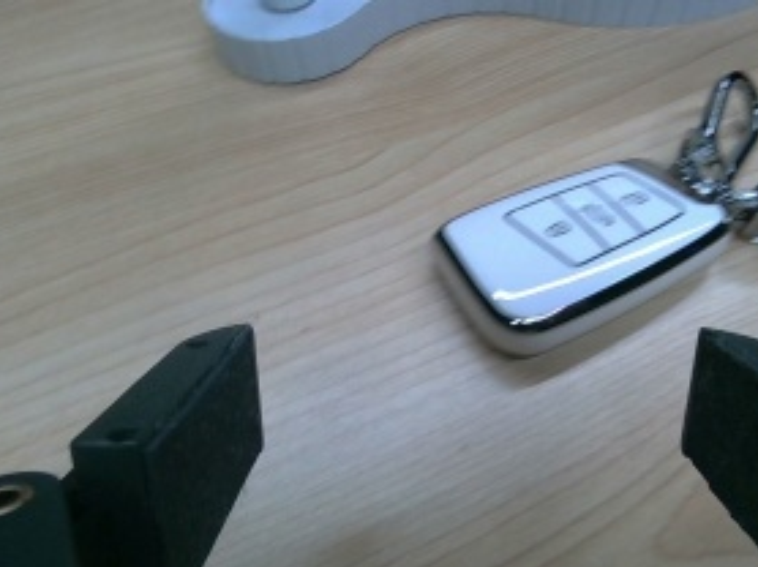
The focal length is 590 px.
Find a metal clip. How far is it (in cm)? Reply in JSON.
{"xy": [704, 170], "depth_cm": 15.9}
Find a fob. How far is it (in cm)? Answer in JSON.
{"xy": [554, 257], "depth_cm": 13.7}
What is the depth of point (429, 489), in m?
0.13
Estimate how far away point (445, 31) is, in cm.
20.8
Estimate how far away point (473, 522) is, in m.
0.12
